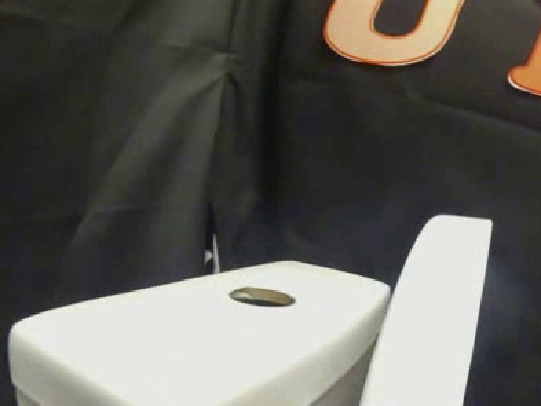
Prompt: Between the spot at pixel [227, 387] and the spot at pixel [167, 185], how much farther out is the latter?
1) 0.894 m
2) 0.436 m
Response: 1

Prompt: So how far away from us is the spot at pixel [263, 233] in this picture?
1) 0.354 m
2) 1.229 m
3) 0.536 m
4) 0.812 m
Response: 2

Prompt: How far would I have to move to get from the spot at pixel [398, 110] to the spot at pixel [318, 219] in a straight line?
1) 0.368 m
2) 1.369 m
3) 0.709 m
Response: 1

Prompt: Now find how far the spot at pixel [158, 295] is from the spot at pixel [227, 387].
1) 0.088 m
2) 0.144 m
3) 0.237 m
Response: 2

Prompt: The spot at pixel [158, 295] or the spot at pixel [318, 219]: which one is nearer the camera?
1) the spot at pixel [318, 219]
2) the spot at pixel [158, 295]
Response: 2

